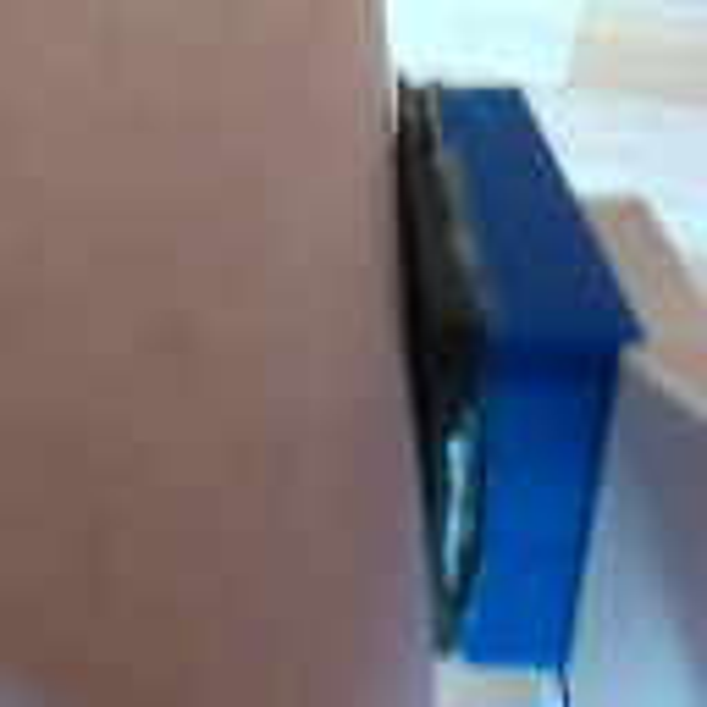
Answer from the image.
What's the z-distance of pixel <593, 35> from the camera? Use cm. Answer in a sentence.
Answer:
That's 35.7 cm.
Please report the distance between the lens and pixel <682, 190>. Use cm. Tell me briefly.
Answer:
About 39.7 cm from the camera.
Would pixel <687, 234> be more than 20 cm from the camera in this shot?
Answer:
yes
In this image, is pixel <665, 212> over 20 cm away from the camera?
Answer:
yes
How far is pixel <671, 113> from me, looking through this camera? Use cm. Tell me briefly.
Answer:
37.6 cm or so.
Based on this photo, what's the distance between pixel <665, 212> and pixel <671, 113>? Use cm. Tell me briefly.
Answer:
Roughly 4.8 cm in a straight line.
